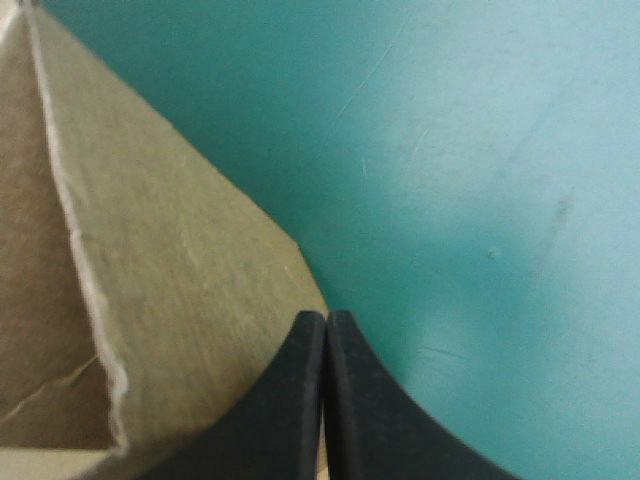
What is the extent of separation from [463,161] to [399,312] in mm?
82

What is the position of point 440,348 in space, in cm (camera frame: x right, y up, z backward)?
(6.1, -6.6, -24.7)

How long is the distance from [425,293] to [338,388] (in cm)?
17.2

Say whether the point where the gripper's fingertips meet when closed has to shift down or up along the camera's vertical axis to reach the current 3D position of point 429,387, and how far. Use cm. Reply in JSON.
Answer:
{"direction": "down", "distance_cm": 5.4}

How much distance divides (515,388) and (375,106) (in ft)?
0.505

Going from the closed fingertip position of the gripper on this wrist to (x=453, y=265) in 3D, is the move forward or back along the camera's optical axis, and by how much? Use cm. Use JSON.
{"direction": "forward", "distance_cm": 12.2}

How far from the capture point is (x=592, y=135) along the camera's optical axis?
22.4cm

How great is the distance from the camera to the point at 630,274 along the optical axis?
0.220m

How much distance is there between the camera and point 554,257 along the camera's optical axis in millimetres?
230

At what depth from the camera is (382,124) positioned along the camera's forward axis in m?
0.255

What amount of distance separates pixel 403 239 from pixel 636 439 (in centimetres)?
13.5

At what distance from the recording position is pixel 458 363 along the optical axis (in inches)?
9.63

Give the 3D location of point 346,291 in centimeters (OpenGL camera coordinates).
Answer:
(1.5, -4.0, -26.2)

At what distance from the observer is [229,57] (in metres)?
0.281

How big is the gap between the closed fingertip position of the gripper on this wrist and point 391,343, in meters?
0.142

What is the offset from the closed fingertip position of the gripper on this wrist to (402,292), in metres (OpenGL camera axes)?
(0.041, -0.007, -0.131)

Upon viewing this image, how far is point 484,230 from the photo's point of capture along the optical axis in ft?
0.787

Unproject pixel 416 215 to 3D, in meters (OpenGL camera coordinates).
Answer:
(0.049, 0.001, -0.250)

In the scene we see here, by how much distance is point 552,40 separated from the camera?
0.229 metres

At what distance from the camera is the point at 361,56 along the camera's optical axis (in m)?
0.257

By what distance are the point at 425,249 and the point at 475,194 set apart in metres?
0.036

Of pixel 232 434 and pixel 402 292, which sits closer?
pixel 232 434

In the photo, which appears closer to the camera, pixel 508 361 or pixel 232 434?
pixel 232 434

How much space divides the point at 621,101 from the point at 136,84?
0.848 feet
